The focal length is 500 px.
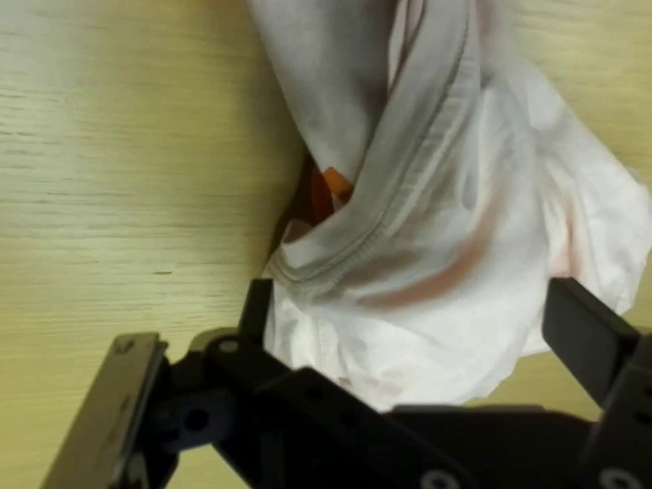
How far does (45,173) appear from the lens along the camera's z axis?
0.696 ft

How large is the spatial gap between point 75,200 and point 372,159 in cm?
13.6

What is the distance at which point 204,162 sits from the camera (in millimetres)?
225

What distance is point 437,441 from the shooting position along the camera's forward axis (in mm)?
88

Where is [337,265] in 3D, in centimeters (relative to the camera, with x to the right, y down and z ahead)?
(0.4, 0.8, 18.4)

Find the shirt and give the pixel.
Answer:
(446, 346)

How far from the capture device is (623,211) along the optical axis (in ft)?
0.781

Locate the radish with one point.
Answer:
(322,197)

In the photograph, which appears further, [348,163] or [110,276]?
[110,276]

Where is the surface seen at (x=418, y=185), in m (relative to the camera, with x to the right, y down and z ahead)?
(0.032, -0.021, 0.173)

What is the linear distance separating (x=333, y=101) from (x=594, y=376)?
0.405ft

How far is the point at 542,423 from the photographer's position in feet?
0.308

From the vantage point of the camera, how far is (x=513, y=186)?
0.185 meters

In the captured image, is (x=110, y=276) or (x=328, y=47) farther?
(x=110, y=276)

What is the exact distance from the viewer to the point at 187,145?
0.219 metres

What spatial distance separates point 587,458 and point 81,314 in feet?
0.803

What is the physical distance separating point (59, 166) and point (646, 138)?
30.0cm

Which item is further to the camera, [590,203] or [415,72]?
[590,203]

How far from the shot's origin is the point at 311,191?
0.807ft
